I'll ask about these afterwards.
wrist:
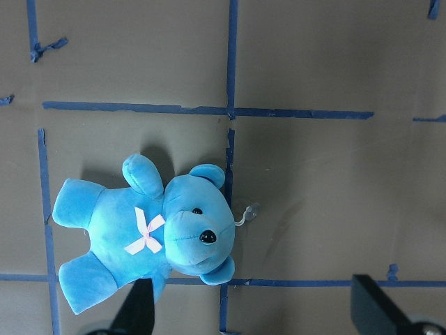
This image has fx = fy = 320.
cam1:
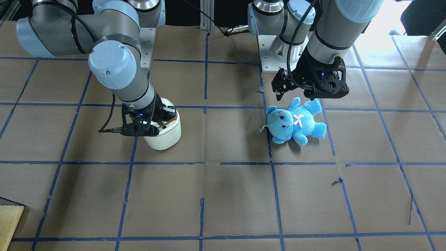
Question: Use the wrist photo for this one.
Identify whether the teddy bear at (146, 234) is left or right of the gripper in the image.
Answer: Looks like left.

